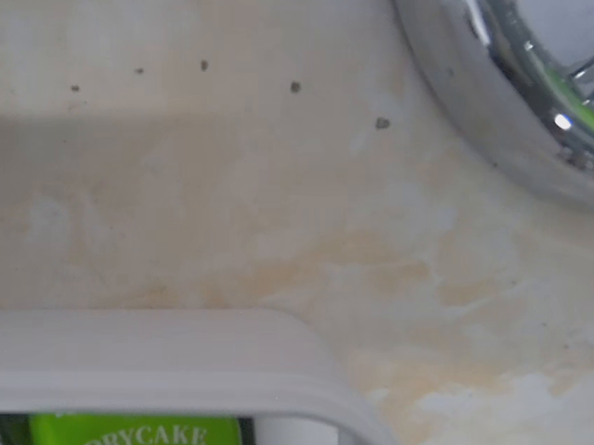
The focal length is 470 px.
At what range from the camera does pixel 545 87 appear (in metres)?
0.116

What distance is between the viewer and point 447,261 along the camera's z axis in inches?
5.34

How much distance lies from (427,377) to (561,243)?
4.5cm

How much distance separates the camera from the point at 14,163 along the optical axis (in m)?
0.116

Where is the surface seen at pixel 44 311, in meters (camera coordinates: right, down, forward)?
(-0.069, 0.023, 0.117)

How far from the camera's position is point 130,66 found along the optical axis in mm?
120

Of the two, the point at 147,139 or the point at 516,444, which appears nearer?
the point at 147,139

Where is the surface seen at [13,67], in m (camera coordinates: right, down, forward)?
(-0.073, -0.038, 0.115)

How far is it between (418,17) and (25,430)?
130 millimetres

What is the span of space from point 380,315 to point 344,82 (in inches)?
2.23

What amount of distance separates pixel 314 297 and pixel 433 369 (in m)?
0.037

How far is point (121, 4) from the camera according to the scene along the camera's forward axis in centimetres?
11.8

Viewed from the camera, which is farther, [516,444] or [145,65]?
[516,444]

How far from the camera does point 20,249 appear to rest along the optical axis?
117mm

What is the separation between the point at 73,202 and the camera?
4.68 inches

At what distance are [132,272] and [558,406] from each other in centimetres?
12.0

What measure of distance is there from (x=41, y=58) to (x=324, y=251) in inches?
3.43

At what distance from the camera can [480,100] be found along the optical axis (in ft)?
0.410

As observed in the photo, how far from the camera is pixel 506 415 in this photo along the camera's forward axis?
0.464 feet

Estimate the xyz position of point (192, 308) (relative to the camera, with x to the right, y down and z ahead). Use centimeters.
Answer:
(-2.9, 2.2, 12.6)
